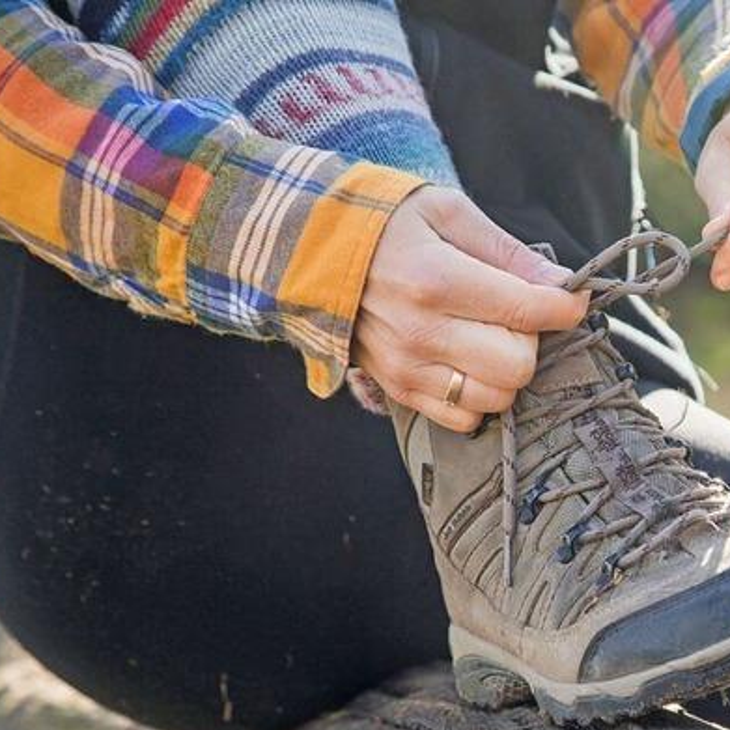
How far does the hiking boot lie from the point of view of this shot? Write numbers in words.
One hundred thirty-five centimetres
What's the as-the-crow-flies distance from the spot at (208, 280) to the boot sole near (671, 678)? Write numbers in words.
Thirty-one centimetres
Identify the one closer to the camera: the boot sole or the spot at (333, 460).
The boot sole
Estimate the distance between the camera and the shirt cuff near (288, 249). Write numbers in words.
One hundred thirty-six centimetres
